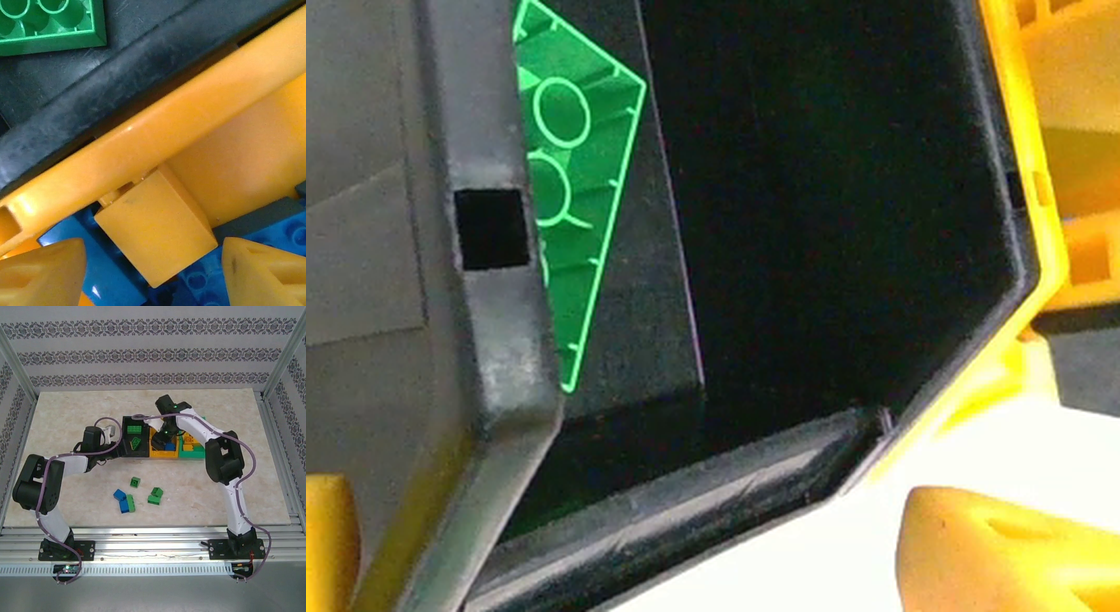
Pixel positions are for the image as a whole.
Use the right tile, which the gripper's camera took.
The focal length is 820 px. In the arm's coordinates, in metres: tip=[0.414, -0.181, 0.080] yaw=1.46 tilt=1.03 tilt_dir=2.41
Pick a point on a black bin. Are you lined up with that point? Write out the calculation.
Black bin: pixel (806, 92)
Where the gripper would land, going straight down: (539, 520)
Error right in the picture ≈ 0.068 m
Error up in the picture ≈ 0.086 m
Picture right, in the arm's axes = (cos(yaw), sin(yaw)) = (cos(1.46), sin(1.46)) = (0.111, 0.994)
Picture up, in the arm's axes = (-sin(yaw), cos(yaw)) = (-0.994, 0.111)
Move = error right * picture right + error up * picture up = 0.068 * (0.111, 0.994) + 0.086 * (-0.994, 0.111) = (-0.078, 0.077) m
Goal = tip + move = (0.414, -0.181) + (-0.078, 0.077) = (0.336, -0.104) m
Length of the move = sqrt((-0.078)^2 + 0.077^2) = 0.110 m
Lined up (within 0.02 m)? 0.110 >= 0.02, so no
